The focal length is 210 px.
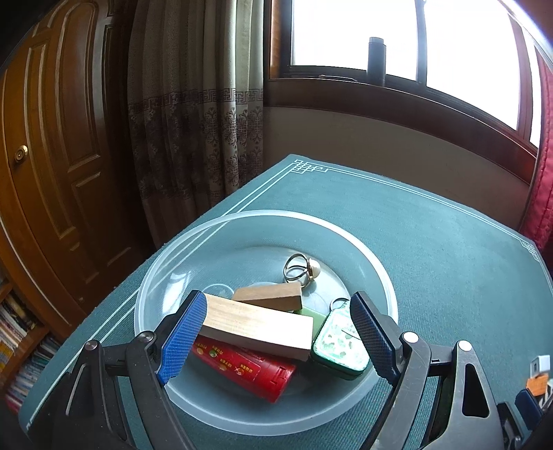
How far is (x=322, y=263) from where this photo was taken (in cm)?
22.9

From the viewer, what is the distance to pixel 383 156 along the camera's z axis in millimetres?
593

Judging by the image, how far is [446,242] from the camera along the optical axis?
257 millimetres

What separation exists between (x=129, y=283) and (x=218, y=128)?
0.644 meters

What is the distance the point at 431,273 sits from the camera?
8.31 inches

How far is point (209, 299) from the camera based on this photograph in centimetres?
14.8

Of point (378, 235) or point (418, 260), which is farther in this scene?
point (378, 235)

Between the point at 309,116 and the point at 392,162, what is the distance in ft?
1.050

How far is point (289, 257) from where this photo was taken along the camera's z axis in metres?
0.235

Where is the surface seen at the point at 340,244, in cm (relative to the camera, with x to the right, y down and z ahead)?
(6.9, 1.1, 22.0)

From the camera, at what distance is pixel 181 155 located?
73.5 centimetres

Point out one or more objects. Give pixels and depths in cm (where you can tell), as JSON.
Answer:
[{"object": "smaller wooden wedge", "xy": [270, 295], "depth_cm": 16.4}, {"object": "pearl ring", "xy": [302, 270]}, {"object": "long wooden block", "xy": [255, 325], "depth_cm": 13.2}, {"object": "clear plastic bowl", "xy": [262, 221]}, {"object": "wooden door", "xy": [58, 138]}, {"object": "red tube", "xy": [249, 370], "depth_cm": 11.5}]

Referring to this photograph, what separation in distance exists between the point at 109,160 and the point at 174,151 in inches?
15.89

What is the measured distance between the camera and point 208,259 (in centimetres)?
23.2

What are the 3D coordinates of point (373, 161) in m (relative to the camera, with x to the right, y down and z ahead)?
(0.319, -0.239, 0.621)

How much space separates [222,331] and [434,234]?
33.1 centimetres

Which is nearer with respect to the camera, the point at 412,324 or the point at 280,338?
the point at 280,338

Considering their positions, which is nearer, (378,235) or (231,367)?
(231,367)
